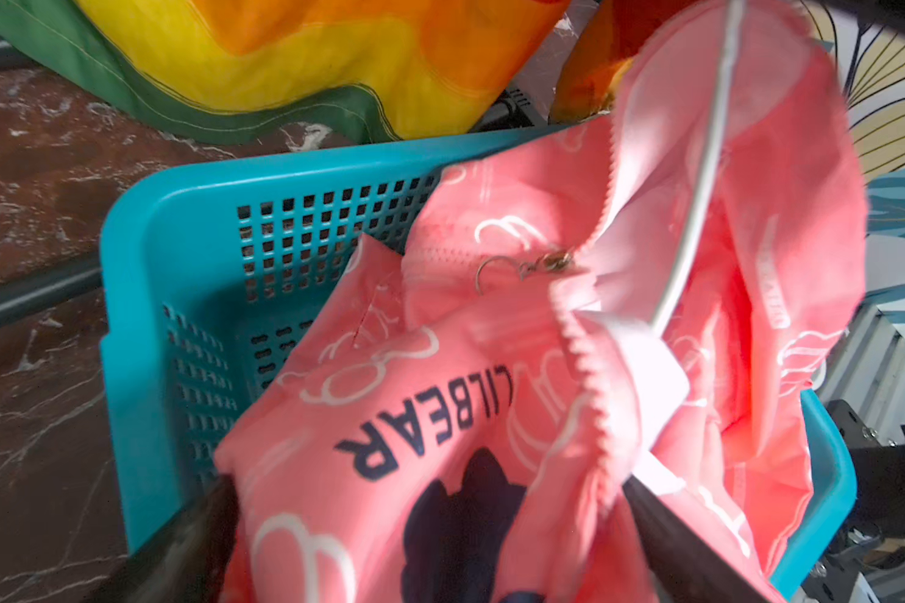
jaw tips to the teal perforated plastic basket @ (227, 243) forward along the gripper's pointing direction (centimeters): 12
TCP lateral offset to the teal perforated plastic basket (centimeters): left by 10
